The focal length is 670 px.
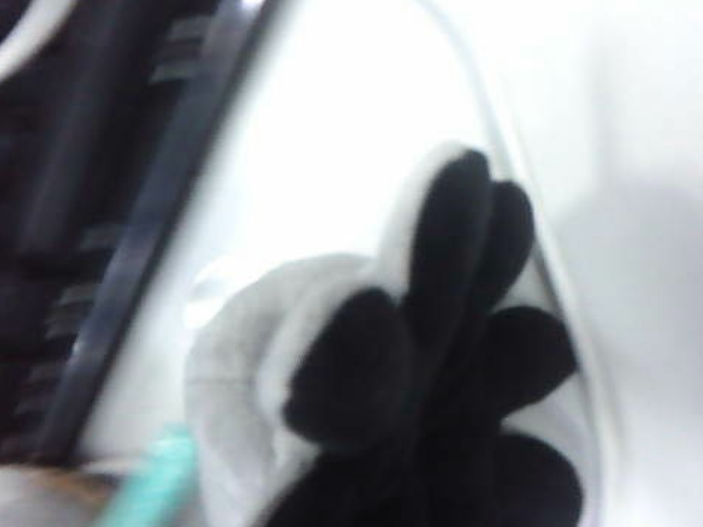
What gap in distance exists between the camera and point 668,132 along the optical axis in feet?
0.402

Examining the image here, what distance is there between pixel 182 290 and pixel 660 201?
0.119 meters

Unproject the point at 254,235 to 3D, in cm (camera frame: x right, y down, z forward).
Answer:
(-2.4, -0.7, 17.0)

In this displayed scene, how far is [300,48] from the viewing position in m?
0.165

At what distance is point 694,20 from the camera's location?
12.1cm

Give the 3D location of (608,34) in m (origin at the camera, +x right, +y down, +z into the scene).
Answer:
(0.050, -0.044, 0.129)

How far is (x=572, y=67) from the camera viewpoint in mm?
132

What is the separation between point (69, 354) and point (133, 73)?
0.242 ft

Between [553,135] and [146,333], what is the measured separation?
0.390 feet

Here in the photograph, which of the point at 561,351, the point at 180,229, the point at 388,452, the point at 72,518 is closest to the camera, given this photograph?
the point at 388,452

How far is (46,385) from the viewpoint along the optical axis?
0.178 meters

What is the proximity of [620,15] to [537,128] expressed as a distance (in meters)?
0.026

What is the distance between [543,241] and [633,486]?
4.8 cm

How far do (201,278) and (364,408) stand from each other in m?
0.097

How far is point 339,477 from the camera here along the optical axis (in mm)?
93

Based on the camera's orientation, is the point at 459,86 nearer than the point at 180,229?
Yes

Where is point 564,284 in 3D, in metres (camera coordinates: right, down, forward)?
(0.041, 0.004, 0.131)

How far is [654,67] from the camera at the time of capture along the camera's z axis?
124mm

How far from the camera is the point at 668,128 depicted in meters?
0.123

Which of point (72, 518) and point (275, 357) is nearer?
point (275, 357)

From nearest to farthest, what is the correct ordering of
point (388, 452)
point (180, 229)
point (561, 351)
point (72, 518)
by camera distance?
point (388, 452), point (561, 351), point (72, 518), point (180, 229)

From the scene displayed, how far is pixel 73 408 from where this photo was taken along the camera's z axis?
18.8 cm

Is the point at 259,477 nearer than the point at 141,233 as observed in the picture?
Yes
